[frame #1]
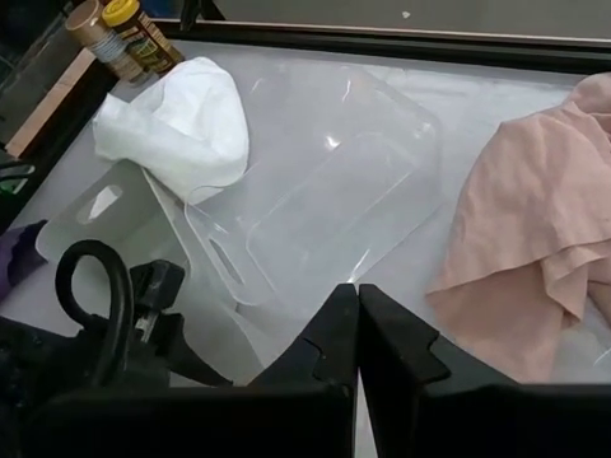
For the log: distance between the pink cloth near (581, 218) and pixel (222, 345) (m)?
Approx. 0.301 meters.
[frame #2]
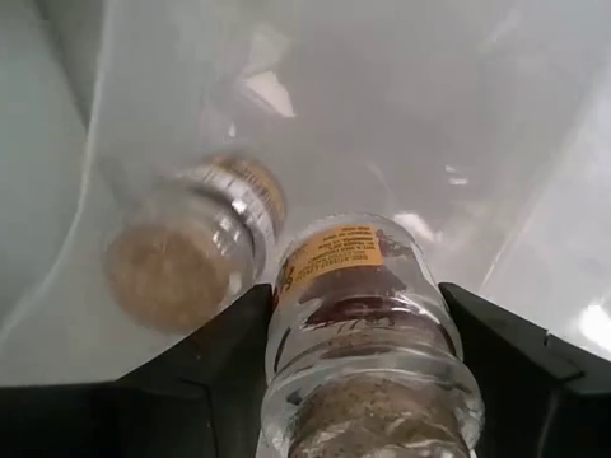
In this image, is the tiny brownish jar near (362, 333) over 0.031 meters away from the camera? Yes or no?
Yes.
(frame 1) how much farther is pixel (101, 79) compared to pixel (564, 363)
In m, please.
Approx. 0.431 meters.
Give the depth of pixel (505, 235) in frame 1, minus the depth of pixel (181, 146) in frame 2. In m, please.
0.121 meters.
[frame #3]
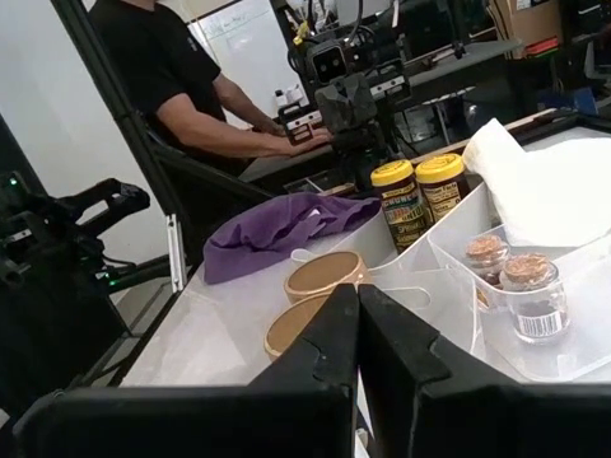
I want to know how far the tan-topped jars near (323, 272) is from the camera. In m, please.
Approx. 0.279 meters.
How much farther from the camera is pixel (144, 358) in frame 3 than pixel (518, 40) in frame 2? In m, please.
0.422 meters.
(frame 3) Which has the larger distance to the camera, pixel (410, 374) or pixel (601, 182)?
Pixel (601, 182).
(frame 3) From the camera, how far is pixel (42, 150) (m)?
Approx. 2.556 meters.
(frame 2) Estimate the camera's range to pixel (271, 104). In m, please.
Approx. 0.137 meters.
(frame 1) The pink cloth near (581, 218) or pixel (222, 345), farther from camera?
Pixel (222, 345).
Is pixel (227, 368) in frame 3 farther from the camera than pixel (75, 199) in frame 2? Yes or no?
Yes.
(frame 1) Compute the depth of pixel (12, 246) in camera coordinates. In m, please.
Approx. 0.545 meters.
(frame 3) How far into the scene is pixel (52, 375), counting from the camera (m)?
Approx. 2.127 meters.
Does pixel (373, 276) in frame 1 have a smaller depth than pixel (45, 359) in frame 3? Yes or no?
Yes.
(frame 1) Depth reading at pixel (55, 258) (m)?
Approx. 0.449 meters.
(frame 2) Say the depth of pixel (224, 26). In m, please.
Approx. 0.130 meters.
